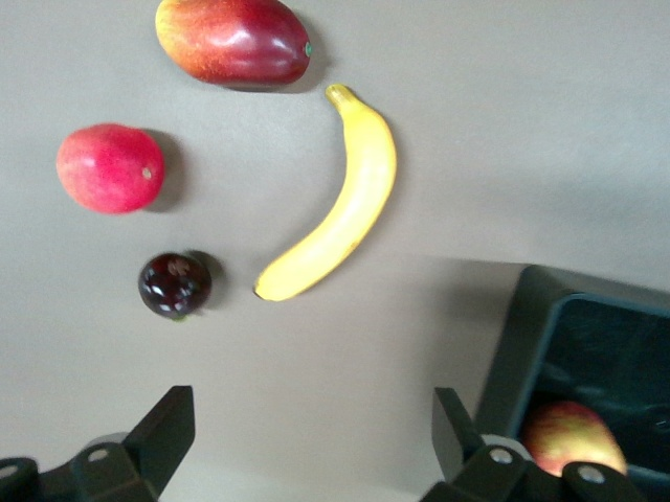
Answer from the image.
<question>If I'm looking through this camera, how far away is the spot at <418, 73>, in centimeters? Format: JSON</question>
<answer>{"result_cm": 32}</answer>
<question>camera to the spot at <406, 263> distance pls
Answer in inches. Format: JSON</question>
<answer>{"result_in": 14}</answer>
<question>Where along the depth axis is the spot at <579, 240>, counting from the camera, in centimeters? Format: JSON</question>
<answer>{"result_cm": 33}</answer>
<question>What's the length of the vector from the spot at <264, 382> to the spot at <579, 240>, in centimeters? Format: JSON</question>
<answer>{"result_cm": 32}</answer>
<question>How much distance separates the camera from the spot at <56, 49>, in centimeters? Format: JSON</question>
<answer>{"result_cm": 36}</answer>
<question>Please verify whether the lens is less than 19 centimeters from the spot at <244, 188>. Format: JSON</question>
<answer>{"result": false}</answer>
